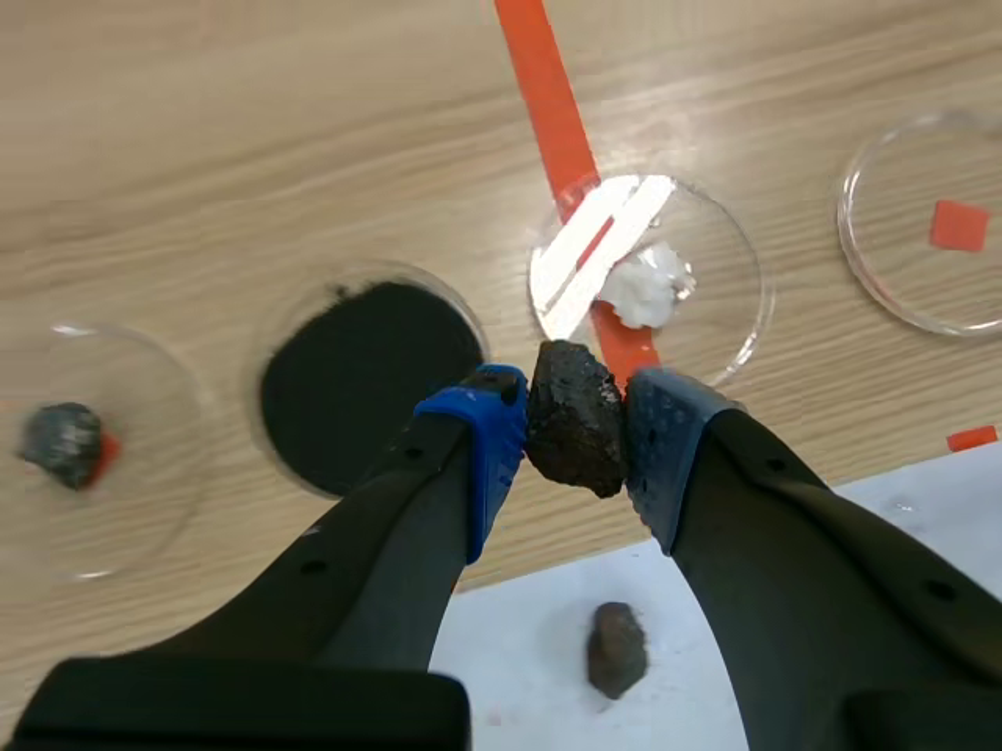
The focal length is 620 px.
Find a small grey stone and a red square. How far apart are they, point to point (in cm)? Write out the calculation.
Small grey stone: pixel (64, 441), depth ≈ 20.5 cm
Red square: pixel (958, 226), depth ≈ 24.5 cm
Gap in the image plane ≈ 34.1 cm
Depth gap = 24.5 − 20.5 = 4.0 cm
Distance = √(gap in the image plane² + depth gap²) = √(34.1² + 4.0²) = 34.3 cm
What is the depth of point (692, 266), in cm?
24.0
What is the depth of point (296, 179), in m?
0.244
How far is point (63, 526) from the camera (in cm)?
21.8
